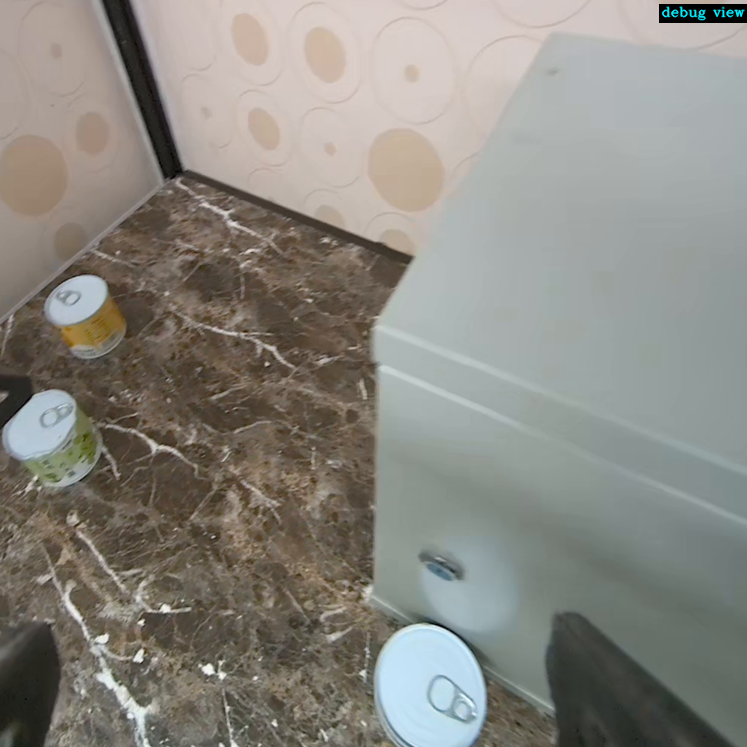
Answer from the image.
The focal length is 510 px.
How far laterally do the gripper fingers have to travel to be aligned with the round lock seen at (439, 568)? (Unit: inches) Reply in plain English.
The sideways correction needed to align the end effector with the round lock seen at (439, 568) is 3.2 inches right.
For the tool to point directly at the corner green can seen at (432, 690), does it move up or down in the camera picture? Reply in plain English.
Per the wrist feed, pointing the jaws at the corner green can seen at (432, 690) needs a move down.
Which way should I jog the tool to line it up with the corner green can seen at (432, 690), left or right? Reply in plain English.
With respect to the fingers, the corner green can seen at (432, 690) is located on the right.
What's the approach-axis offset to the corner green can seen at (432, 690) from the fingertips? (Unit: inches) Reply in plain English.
The gripper's remaining advance to be level with the corner green can seen at (432, 690) is 6.0 inches.
